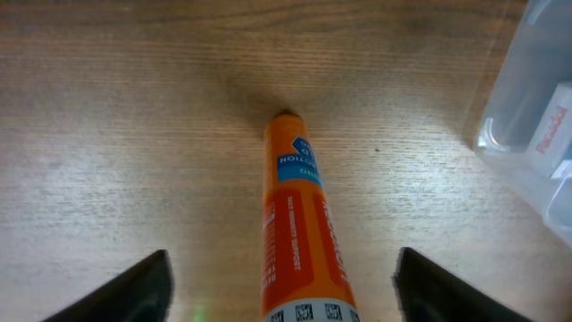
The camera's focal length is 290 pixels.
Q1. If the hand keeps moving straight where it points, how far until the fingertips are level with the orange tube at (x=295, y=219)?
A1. 0.010 meters

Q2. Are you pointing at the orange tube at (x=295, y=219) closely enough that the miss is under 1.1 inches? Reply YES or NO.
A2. YES

